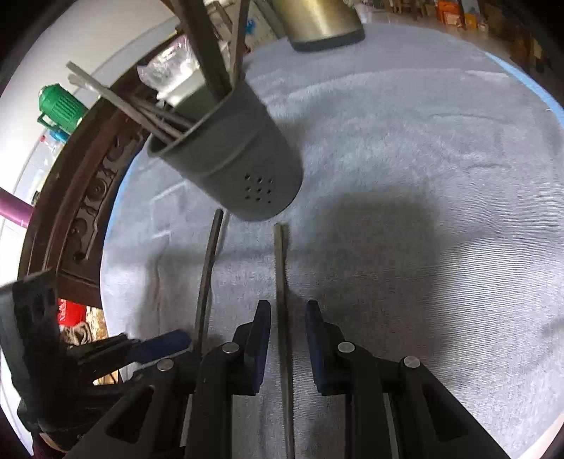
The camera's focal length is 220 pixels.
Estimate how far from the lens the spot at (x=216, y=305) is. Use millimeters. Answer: 164
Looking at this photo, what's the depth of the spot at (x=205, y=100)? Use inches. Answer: 5.0
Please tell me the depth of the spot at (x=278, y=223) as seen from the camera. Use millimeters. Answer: 165
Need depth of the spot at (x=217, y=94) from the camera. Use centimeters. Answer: 9.0
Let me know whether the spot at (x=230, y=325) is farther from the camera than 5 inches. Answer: Yep.
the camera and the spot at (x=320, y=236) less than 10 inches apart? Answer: Yep.
